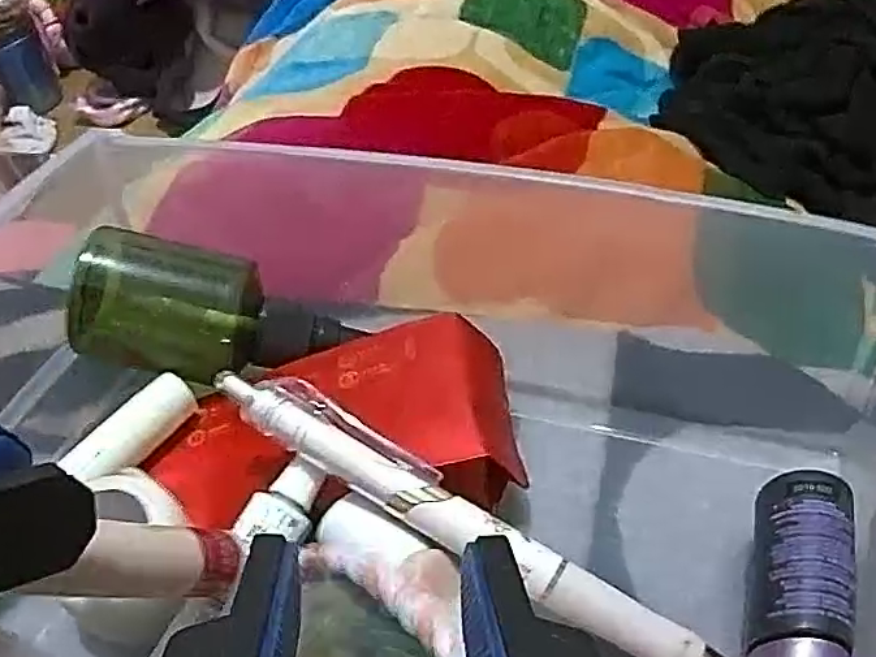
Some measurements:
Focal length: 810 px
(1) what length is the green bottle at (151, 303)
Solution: Approximately 8.0 centimetres.
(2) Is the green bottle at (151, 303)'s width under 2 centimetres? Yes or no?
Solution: No.
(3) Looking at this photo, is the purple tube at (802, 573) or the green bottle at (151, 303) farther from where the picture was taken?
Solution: The green bottle.
